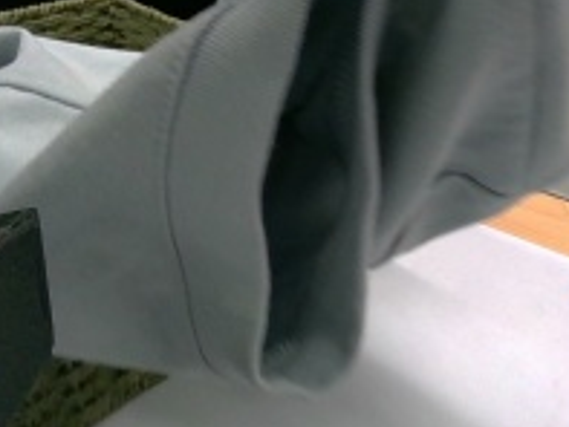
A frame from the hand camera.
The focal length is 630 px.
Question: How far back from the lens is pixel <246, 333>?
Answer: 12.8cm.

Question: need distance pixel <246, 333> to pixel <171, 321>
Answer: About 1.9cm, straight-line.

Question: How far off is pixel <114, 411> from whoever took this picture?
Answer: Estimated at 27.6cm.

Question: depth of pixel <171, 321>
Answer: Roughly 13.6cm from the viewpoint.

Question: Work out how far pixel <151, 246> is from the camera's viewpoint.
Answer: The depth is 12.8cm.

